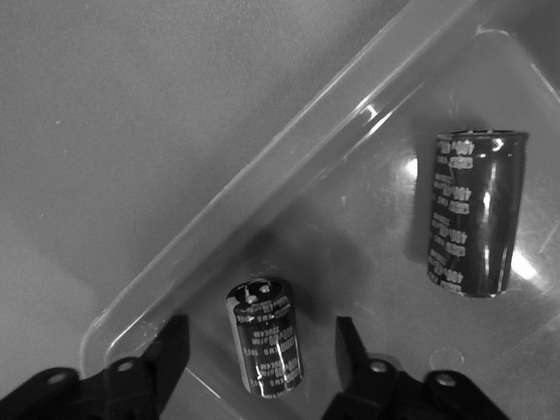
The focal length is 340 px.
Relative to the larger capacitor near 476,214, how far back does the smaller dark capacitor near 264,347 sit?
2.5 centimeters.
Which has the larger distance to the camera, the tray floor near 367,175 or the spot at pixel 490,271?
The tray floor near 367,175.
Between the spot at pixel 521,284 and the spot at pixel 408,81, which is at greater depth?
The spot at pixel 521,284.
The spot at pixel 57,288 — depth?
18.2 centimeters.
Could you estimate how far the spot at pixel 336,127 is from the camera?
11.5 centimeters.
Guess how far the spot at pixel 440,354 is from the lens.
16.8 centimeters.
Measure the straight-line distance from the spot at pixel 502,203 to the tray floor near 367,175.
5.1 centimeters.
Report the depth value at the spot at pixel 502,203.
11.8 centimeters.
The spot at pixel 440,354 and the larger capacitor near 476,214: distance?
8.5 centimeters.
